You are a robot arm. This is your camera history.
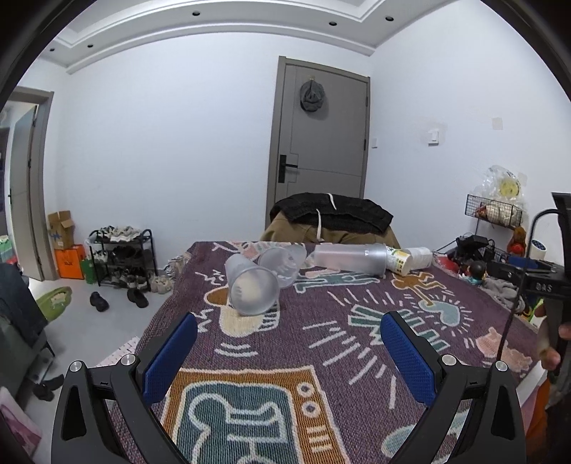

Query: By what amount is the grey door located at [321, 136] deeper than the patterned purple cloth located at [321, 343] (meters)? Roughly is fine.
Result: About 1.4 m
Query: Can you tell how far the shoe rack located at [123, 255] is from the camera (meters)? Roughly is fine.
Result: About 1.5 m
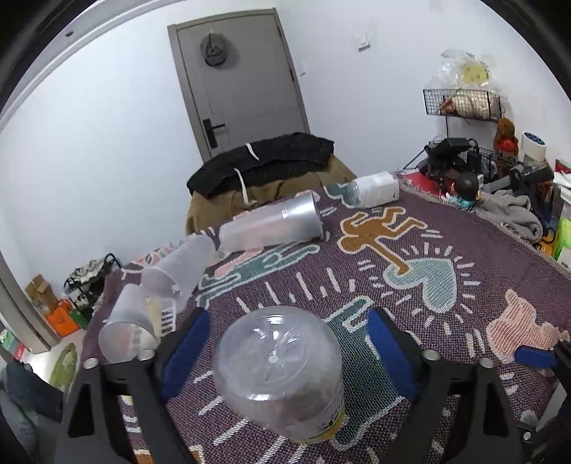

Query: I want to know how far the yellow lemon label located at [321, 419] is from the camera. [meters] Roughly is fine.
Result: About 0.1 m
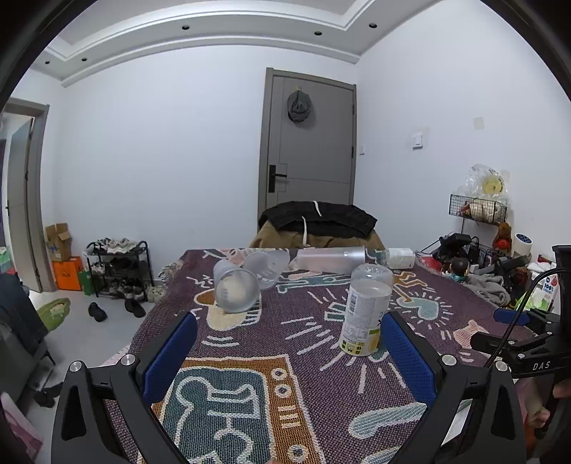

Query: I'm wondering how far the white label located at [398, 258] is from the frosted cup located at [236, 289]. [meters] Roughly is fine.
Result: About 0.5 m
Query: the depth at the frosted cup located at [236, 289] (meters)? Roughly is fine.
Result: About 0.4 m
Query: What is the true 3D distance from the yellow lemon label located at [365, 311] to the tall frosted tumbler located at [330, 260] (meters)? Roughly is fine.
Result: About 0.3 m
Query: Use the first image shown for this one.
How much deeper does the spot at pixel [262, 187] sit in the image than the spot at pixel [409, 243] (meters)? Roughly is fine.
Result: About 0.4 m
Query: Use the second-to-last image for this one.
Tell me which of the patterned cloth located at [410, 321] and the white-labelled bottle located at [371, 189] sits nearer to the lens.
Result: The patterned cloth
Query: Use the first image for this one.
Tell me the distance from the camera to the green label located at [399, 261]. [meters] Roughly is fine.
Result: About 0.5 m
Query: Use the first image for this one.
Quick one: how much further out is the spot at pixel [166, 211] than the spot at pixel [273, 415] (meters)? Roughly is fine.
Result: About 1.5 m
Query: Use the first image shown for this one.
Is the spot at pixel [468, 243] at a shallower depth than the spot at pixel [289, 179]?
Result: Yes
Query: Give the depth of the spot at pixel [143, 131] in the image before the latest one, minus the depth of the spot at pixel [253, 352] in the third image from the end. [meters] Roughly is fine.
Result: 0.9 m
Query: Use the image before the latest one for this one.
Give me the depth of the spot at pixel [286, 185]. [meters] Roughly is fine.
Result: About 0.7 m
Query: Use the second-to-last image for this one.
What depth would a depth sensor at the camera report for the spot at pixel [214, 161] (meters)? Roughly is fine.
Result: About 0.6 m
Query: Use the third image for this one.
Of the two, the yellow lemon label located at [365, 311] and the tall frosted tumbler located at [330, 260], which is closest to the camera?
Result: The yellow lemon label
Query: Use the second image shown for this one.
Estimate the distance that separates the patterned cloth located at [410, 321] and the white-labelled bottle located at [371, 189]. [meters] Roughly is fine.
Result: About 0.3 m
